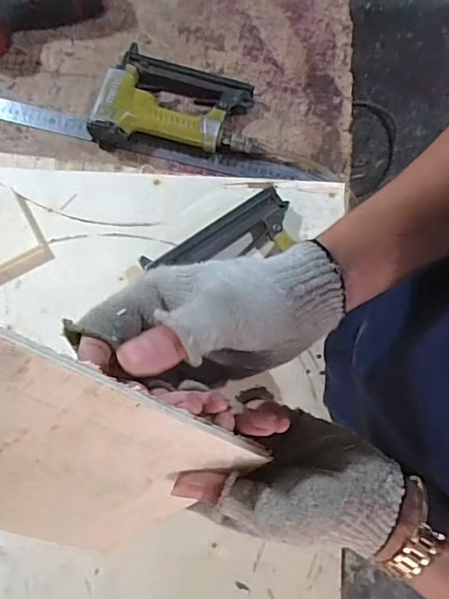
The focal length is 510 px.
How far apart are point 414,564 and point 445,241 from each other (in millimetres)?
213

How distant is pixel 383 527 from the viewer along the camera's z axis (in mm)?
309

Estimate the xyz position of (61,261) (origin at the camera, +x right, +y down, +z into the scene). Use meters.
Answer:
(-0.203, -0.047, 0.645)

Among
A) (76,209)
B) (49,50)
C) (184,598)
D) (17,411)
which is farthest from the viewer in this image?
(49,50)

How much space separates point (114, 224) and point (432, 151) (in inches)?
16.07

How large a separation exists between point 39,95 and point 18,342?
1.972 feet

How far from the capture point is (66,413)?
261 mm

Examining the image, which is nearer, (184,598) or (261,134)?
(184,598)

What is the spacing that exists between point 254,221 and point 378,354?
27.2 cm

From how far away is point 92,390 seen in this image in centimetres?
25.0

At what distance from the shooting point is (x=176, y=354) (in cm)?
26.2

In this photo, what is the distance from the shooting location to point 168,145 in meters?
0.699

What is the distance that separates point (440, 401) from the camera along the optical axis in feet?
1.103

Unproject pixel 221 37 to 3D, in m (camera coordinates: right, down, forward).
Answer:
(-0.003, -0.370, 0.737)

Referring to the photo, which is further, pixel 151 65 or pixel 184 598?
pixel 151 65

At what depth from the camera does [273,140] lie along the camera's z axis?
70.4 cm

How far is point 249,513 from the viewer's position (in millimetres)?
295

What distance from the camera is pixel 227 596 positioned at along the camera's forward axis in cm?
58.0

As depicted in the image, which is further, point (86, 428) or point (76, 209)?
point (76, 209)

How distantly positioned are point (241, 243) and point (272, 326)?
1.185ft

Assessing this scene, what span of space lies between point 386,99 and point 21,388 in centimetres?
149.3

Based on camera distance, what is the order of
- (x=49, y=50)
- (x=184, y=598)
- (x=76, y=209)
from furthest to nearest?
(x=49, y=50)
(x=76, y=209)
(x=184, y=598)

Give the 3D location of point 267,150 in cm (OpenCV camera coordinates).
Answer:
(5.8, -19.8, 69.0)
